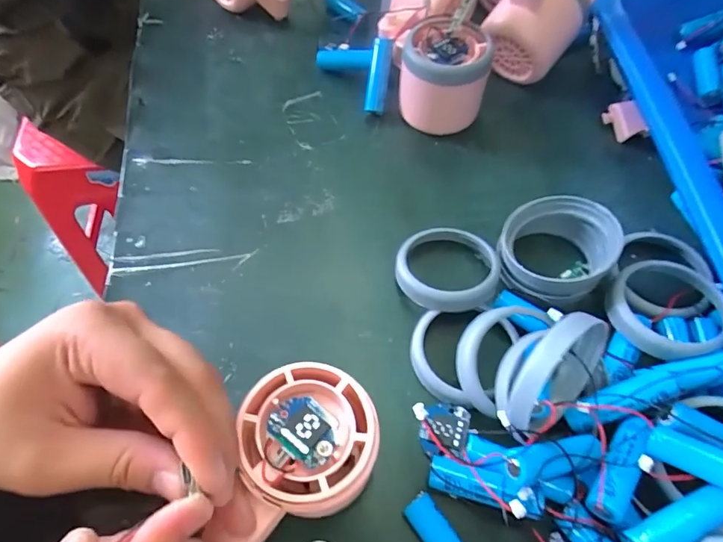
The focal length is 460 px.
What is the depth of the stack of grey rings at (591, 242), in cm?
26.0
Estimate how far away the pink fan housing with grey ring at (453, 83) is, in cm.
31.8
